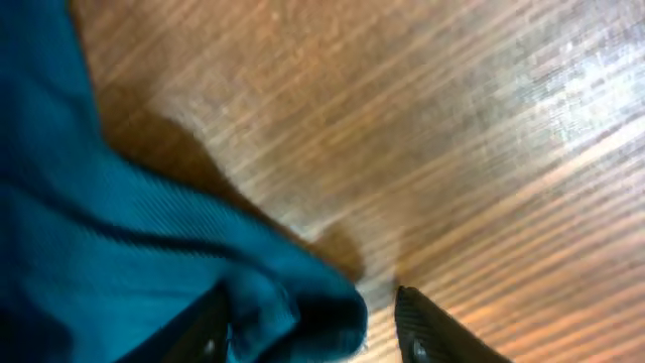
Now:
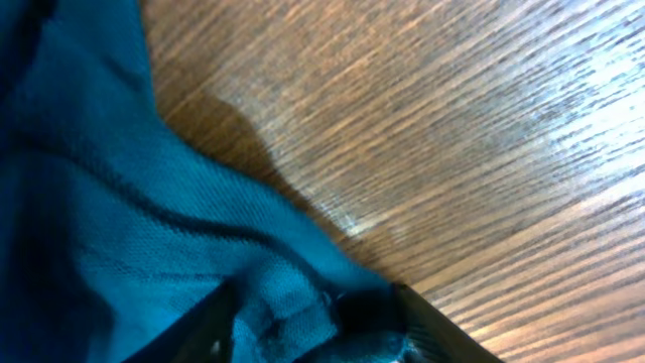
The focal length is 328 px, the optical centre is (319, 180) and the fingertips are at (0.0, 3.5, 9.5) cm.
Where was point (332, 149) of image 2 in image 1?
[273, 162]
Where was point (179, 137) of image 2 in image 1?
[124, 155]
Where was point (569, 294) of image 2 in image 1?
[530, 270]
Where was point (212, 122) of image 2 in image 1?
[156, 140]
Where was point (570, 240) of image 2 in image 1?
[523, 221]
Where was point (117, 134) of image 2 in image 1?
[57, 153]
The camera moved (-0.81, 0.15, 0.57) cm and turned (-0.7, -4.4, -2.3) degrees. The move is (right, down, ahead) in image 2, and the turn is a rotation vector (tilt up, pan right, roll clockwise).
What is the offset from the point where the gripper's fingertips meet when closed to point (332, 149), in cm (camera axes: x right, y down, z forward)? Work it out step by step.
Match in image 1: (273, 162)
Lens distortion: small
With the camera's turn undone = (273, 162) rotated by (0.7, 4.4, 2.3) degrees = (299, 157)
Parallax in x = 299 - 332 = -33 px
Pixels from centre = 299 - 319 = -20 px
Depth = (focal length * move right - pixels from centre * move ahead) / parallax = (328 * (-0.81) - (-20) * 0.57) / (-33) = (-265.68 - (-11.4)) / (-33) = -254.28 / (-33) = 7.7 cm
Right of the camera = (x - centre x) * depth / focal length = (332 - 319) * 7.7 / 328 = 0.3 cm
Down from the camera = (y - centre y) * depth / focal length = (149 - 180) * 7.7 / 328 = -0.7 cm
Offset = (right, down, depth) - fingertips = (0.3, -0.7, 7.7) - (0.0, 3.5, 9.5) = (0.3, -4.2, -1.8) cm
Between the fingers? no
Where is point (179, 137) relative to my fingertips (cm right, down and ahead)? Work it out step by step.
Match in image 1: (124, 155)
Lens distortion: small, but the shift is too small to rely on once the turn is undone
Depth by eye ≈ 7.9 cm
Right of the camera = (x - centre x) * depth / focal length = (179 - 319) * 7.9 / 328 = -3.4 cm
Down from the camera = (y - centre y) * depth / focal length = (137 - 180) * 7.9 / 328 = -1.0 cm
Offset = (right, down, depth) - fingertips = (-3.4, -1.0, 7.9) - (0.0, 3.5, 9.5) = (-3.4, -4.5, -1.6) cm
Between the fingers? no
